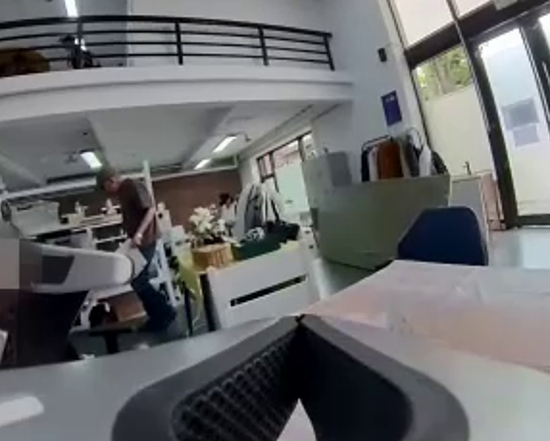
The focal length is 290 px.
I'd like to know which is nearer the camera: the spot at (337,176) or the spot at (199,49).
the spot at (199,49)

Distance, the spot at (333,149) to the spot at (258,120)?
163 cm

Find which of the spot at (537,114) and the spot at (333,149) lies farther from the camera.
the spot at (333,149)

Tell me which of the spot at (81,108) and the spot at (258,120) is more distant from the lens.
the spot at (258,120)

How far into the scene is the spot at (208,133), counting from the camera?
534 cm

